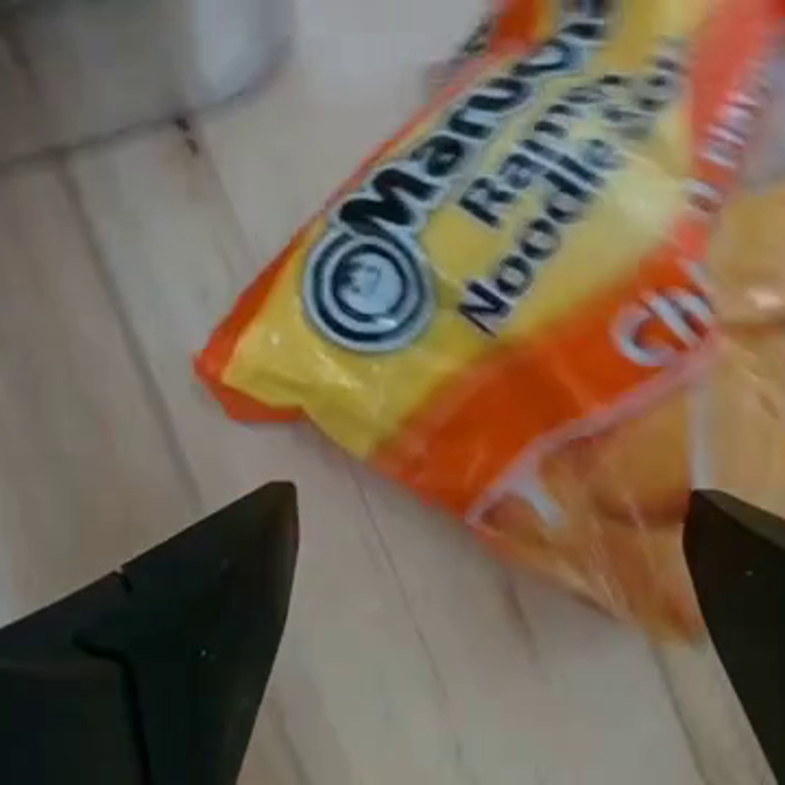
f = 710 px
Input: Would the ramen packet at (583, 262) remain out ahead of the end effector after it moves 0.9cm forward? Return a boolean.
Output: True
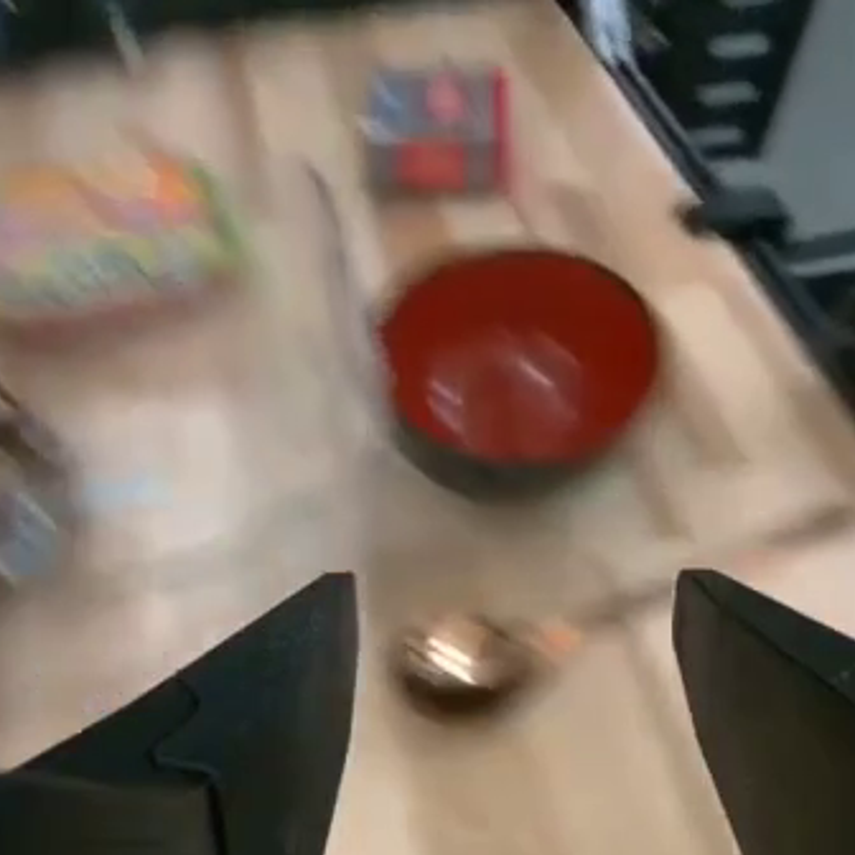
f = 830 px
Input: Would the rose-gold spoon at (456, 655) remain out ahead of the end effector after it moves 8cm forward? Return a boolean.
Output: True
